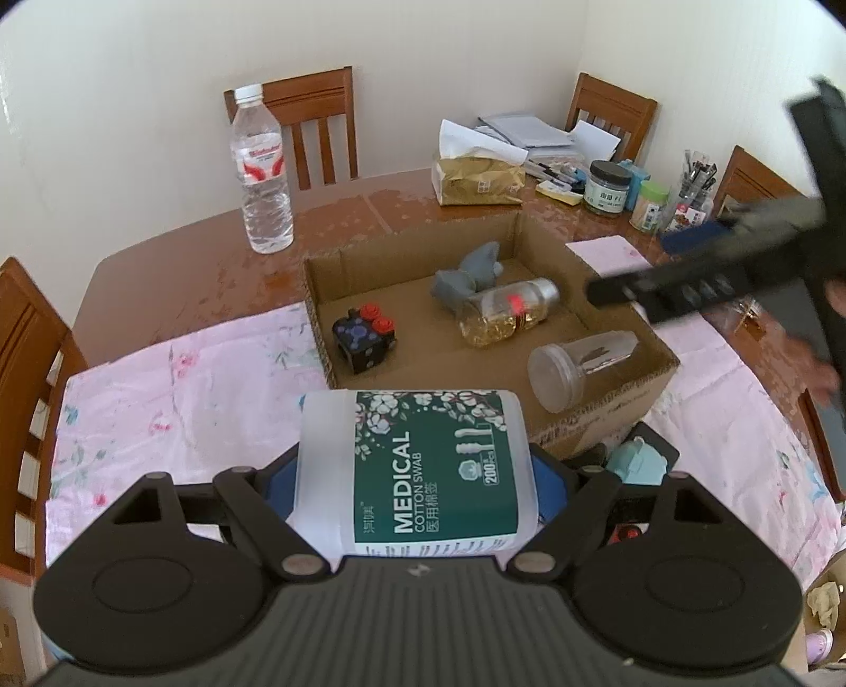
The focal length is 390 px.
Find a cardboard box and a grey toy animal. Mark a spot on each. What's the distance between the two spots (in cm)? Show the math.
Cardboard box: pixel (386, 270), depth: about 39.7 cm
Grey toy animal: pixel (477, 272), depth: about 36.2 cm
Offset in the image plane: about 8.9 cm
Depth offset = 39.7 - 36.2 = 3.5 cm
Total distance = sqrt(offset in the image plane^2 + depth offset^2) = sqrt(8.9^2 + 3.5^2) = 9.6 cm
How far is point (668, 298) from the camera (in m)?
0.133
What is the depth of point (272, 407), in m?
0.321
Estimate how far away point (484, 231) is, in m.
0.410
